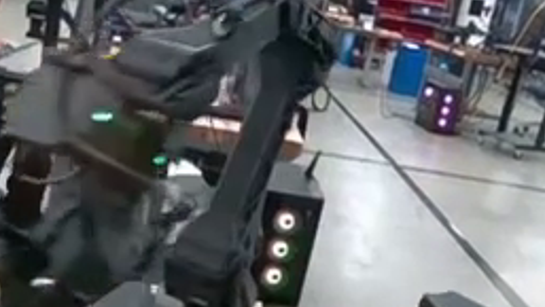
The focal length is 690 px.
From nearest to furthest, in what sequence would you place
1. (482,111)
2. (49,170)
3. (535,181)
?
1. (49,170)
2. (535,181)
3. (482,111)

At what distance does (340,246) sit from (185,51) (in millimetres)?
3119

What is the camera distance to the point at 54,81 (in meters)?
0.453

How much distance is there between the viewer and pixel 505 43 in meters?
5.848

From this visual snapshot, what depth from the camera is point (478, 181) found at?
209.62 inches

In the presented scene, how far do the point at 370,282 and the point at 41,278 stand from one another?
2.843 metres

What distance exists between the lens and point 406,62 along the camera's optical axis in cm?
632.2

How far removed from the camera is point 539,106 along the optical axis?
6566 mm

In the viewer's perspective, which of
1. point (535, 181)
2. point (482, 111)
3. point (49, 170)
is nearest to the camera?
point (49, 170)

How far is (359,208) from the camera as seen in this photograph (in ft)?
13.731

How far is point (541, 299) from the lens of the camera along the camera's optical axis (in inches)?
133.81

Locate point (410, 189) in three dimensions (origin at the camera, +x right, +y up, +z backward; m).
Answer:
(0.932, -0.251, -4.774)

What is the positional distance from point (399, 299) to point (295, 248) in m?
0.687

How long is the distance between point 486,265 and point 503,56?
2645 mm

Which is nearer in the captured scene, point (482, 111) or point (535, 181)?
point (535, 181)

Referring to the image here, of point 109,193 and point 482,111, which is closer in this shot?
point 109,193

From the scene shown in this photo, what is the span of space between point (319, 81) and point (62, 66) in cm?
31.9

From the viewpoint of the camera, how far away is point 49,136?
17.23 inches

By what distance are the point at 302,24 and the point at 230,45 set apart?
13.6 centimetres

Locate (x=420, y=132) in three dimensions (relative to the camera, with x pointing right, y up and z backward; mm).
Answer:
(1330, 184, -6360)

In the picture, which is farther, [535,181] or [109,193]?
[535,181]

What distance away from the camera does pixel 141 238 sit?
1.614 ft

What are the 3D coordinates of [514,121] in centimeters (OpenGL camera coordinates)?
(221.7, 28.4, -654.1)
